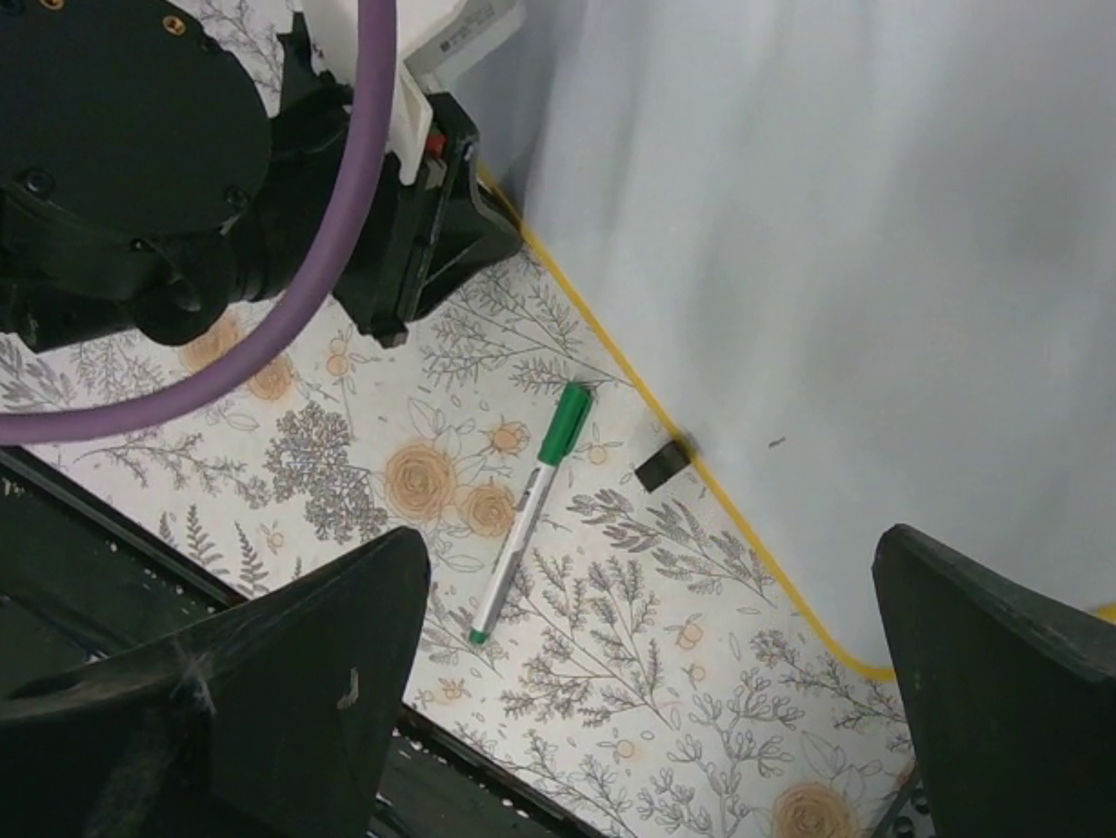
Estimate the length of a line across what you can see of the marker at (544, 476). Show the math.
Actual size ≈ 14.2 cm
Edge pixels: (479, 644), (581, 385)
Size in the image = √((581 - 479)² + (644 - 385)²) = 278 px
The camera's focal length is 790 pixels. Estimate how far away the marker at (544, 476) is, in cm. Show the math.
Distance from the camera = focal length × actual size / size in the image = 790 × 14.2 / 278 = 40.4 cm
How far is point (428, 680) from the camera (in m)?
0.415
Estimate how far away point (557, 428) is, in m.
0.390
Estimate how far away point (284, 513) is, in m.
0.430
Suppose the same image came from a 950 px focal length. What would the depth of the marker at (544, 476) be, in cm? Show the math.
Distance from the camera = focal length × actual size / size in the image = 950 × 14.2 / 278 = 48.5 cm
